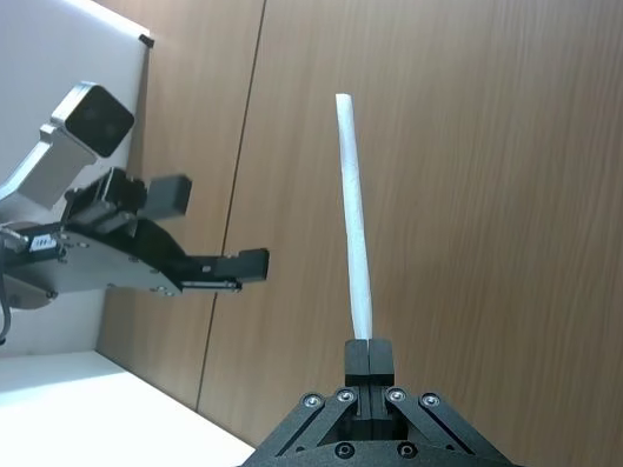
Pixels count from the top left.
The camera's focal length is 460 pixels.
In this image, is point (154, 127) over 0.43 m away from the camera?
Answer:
Yes
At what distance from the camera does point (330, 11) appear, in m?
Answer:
That's 0.665 m.
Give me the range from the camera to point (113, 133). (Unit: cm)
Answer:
I'd estimate 35.3 cm.
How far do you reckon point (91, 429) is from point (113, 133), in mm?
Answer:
Straight line: 515 mm.
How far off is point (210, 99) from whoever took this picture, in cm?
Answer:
Looks like 83.0 cm.
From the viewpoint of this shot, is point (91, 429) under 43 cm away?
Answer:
No
